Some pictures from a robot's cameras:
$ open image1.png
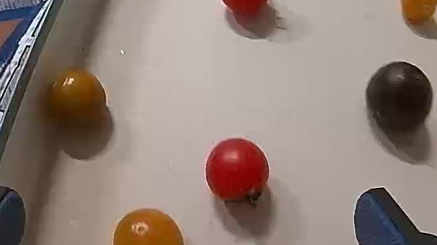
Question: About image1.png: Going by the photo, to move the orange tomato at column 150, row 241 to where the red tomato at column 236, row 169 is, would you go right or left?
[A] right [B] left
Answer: A

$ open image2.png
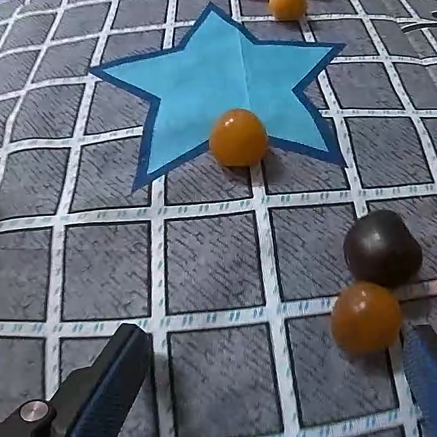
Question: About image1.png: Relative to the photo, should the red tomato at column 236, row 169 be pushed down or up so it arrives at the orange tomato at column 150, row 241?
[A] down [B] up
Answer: A

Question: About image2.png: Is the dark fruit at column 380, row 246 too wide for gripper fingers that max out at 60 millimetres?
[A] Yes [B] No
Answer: B

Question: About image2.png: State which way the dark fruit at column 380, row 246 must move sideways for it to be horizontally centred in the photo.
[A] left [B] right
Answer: A

